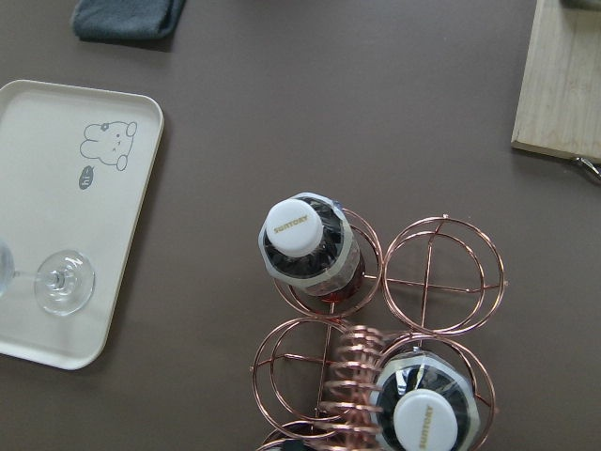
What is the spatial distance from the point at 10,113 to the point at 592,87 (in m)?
0.659

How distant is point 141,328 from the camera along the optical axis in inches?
18.17

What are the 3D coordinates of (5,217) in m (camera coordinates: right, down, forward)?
(-0.340, -0.012, 0.501)

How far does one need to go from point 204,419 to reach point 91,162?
0.312 meters

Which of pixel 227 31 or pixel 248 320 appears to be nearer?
pixel 248 320

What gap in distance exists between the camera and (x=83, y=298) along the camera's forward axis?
1.546 feet

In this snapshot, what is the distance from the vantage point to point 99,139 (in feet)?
1.671

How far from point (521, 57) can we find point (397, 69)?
134 mm

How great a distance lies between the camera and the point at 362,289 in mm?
446

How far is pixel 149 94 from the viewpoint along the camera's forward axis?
51.6cm

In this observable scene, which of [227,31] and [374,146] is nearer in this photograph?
[374,146]

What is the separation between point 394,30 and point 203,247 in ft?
1.076

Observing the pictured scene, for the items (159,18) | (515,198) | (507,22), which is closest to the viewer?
(515,198)

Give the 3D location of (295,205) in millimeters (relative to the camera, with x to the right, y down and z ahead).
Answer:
(-4, -15, 292)

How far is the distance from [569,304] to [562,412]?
0.328 ft

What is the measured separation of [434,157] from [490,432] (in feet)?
0.904

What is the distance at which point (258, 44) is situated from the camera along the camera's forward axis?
1.691ft

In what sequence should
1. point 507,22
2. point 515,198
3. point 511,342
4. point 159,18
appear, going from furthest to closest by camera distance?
point 159,18 → point 507,22 → point 515,198 → point 511,342

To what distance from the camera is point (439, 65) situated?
0.486 metres

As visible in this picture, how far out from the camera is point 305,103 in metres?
0.494

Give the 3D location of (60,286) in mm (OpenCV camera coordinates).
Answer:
(-261, 63, 474)

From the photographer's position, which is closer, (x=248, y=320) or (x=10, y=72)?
(x=248, y=320)

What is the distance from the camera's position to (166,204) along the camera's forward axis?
1.596 ft
